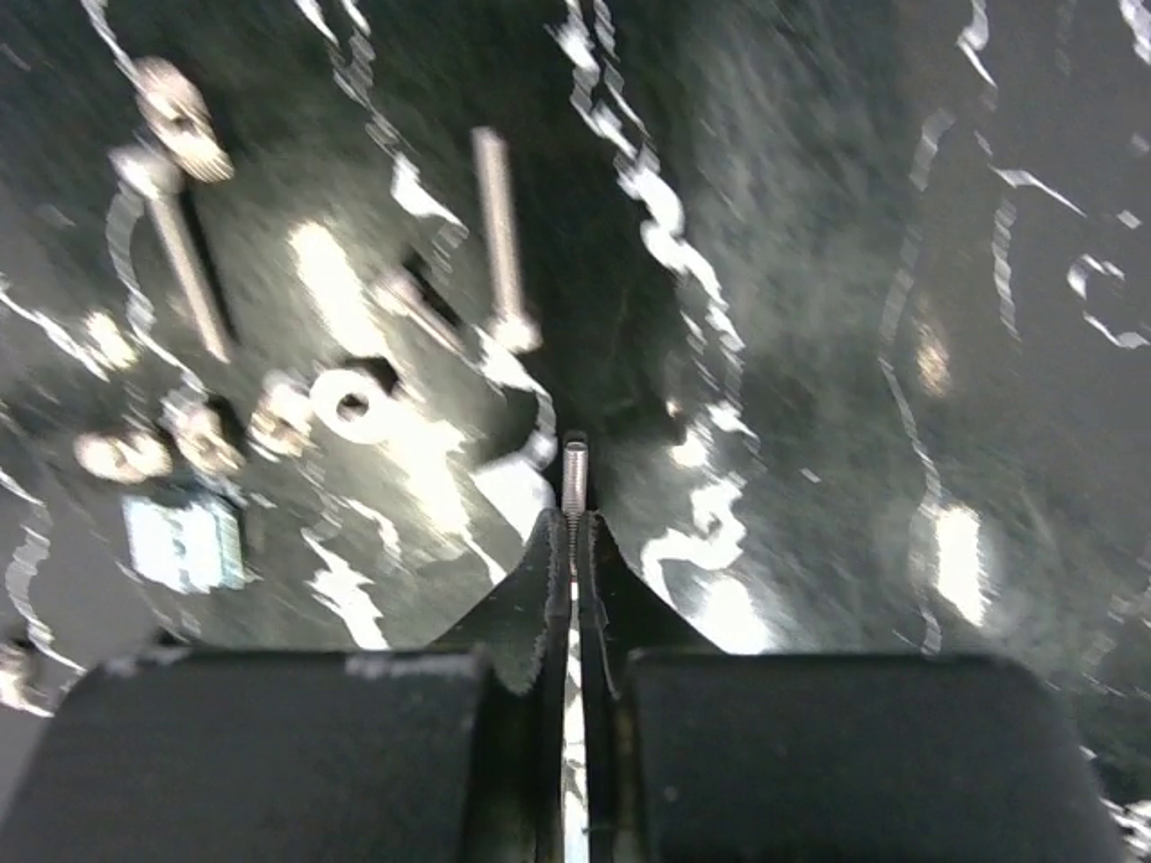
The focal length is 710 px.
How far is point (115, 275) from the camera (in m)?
0.12
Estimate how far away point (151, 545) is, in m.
0.14
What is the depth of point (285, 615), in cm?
16.2
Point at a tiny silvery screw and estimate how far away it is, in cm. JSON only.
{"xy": [513, 328], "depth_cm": 12.7}
